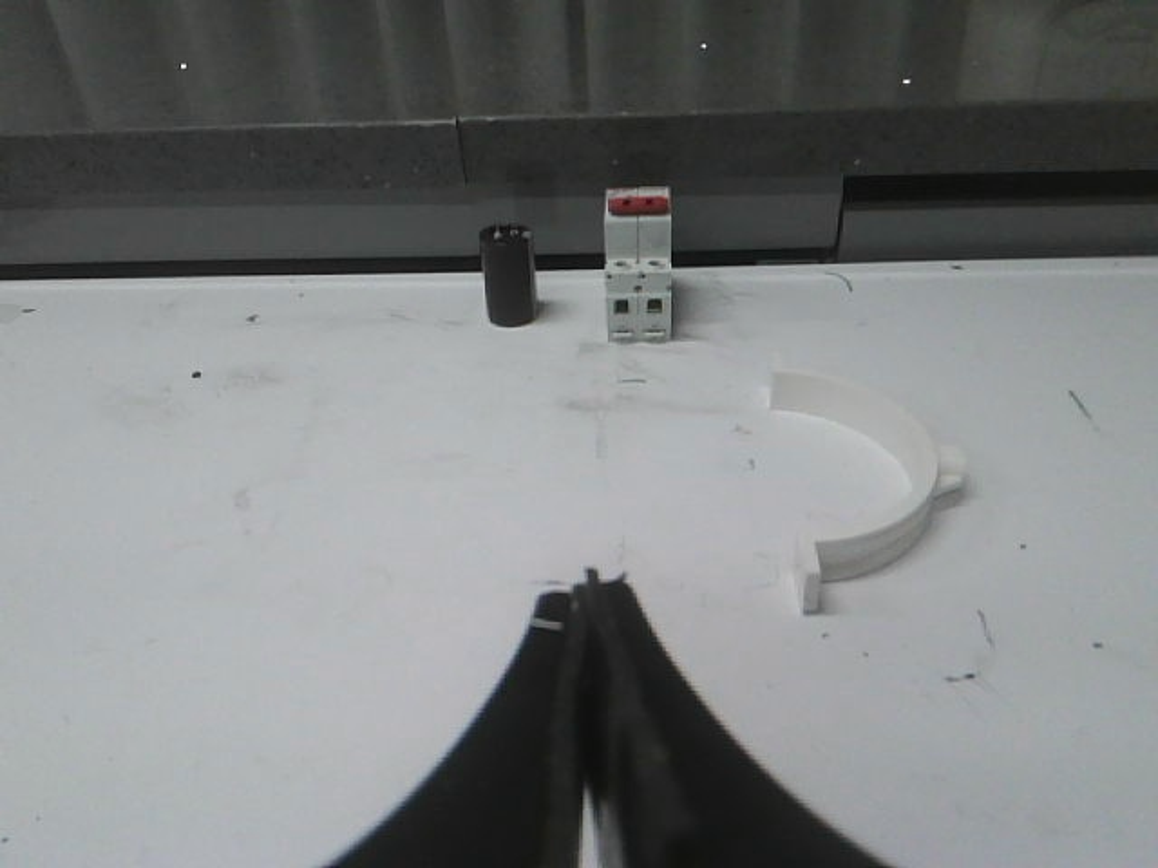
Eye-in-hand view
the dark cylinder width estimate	1.1 inches
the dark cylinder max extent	2.3 inches
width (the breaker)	1.3 inches
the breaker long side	3.1 inches
